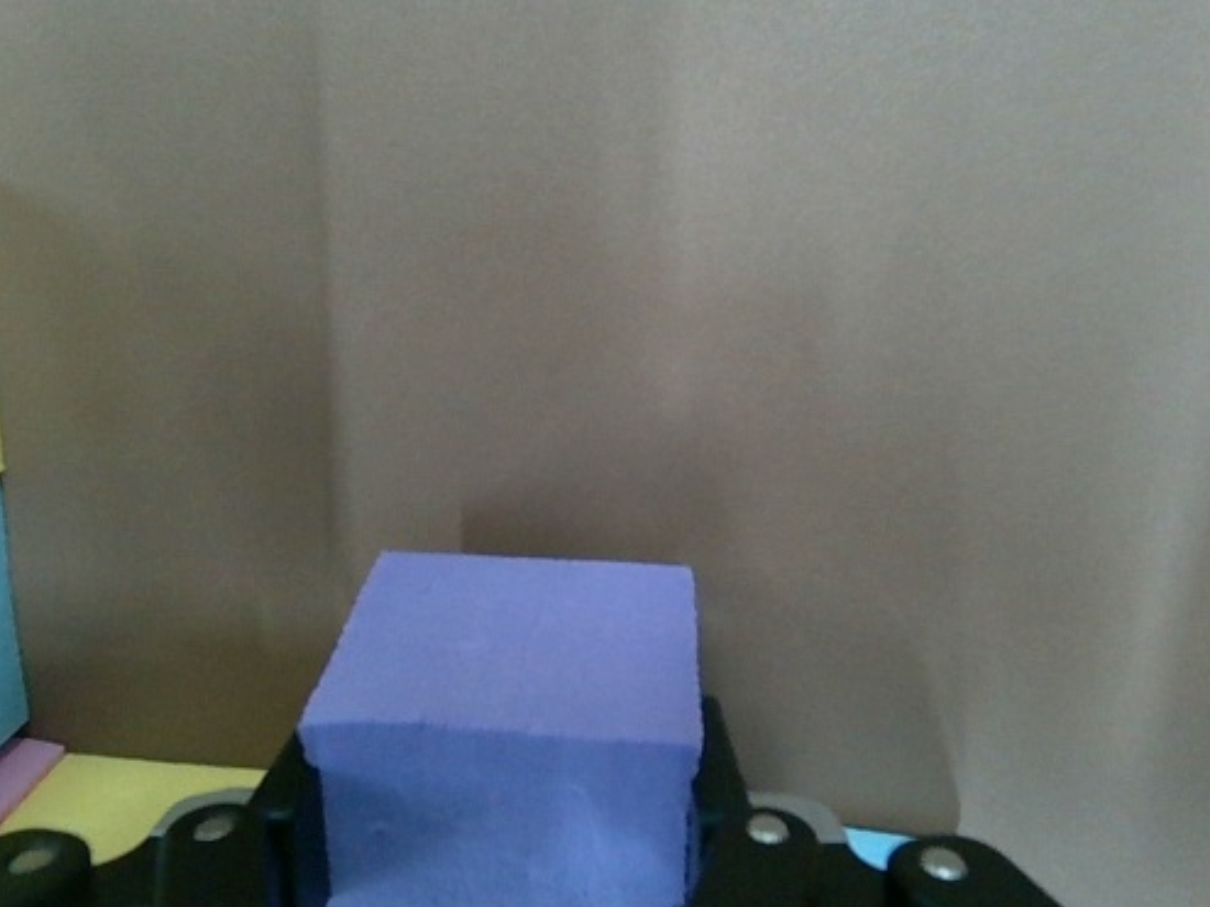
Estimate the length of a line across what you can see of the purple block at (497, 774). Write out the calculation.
Real span ≈ 5.1 cm
Opposite edges: (323, 774), (693, 774)
Span in pixels = 693 - 323 = 370 px
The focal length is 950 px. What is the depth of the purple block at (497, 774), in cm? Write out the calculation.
Depth = focal length · real span / span in pixels = 950 · 5.1 / 370 = 13.1 cm
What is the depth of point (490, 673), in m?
0.142
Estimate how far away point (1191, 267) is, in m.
0.167
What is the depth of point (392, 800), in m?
0.133
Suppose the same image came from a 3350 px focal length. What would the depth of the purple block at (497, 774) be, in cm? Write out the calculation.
Depth = focal length · real span / span in pixels = 3350 · 5.1 / 370 = 46.2 cm
